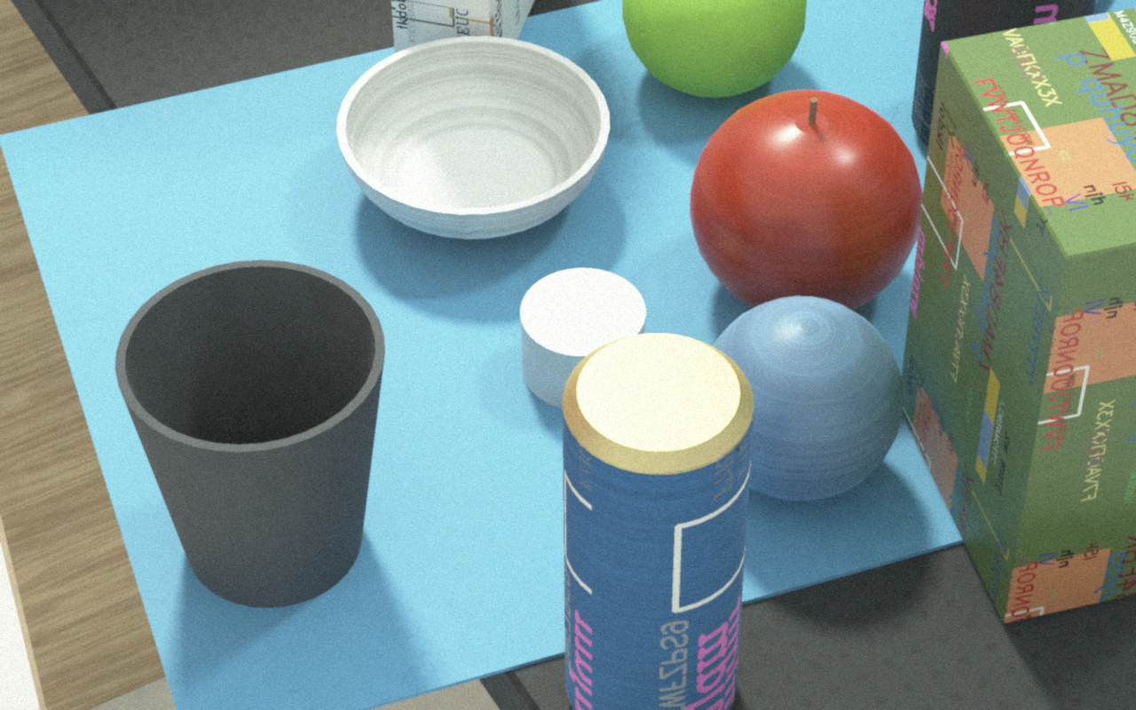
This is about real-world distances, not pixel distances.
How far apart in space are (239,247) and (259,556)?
17.7 cm

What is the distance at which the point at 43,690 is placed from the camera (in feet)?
5.752

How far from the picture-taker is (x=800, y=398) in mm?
851

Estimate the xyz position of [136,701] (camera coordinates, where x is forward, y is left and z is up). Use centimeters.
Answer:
(179.4, 28.6, -22.9)

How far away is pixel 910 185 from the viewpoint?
3.029ft

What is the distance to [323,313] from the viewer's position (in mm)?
856

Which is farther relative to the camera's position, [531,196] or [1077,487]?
[531,196]

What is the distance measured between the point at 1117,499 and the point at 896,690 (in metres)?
0.091

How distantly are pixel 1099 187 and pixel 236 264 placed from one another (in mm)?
269

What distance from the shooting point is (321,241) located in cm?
98.7

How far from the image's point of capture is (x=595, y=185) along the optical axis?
100.8 cm

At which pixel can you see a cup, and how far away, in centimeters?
[256,388], 88.0 centimeters

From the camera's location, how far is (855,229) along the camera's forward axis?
0.908 meters

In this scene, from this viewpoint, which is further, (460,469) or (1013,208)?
(460,469)

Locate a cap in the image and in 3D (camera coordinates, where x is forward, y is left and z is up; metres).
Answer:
(573,324), at (0.918, -0.002, 0.010)

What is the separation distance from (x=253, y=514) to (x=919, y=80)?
0.326 meters

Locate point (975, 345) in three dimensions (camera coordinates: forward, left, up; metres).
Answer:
(0.835, -0.126, 0.003)

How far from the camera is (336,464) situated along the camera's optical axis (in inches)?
32.31
